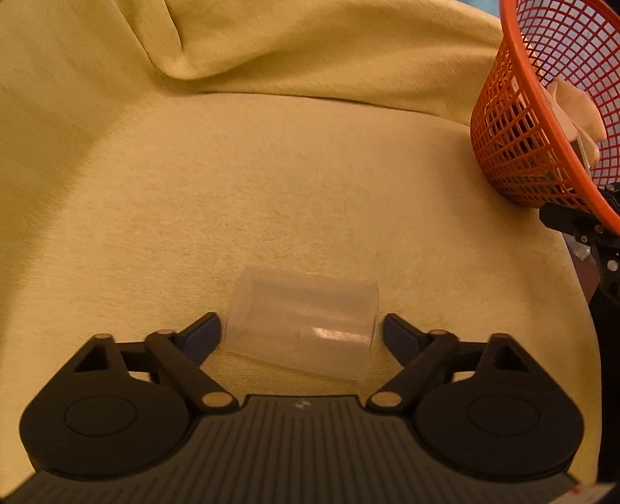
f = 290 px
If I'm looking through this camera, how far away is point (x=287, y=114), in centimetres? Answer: 26.3
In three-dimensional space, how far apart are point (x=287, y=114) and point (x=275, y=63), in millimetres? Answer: 101
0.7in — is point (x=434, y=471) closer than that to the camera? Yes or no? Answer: No.
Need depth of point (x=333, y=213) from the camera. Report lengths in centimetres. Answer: 19.1
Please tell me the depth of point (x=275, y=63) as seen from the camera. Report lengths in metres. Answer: 0.298
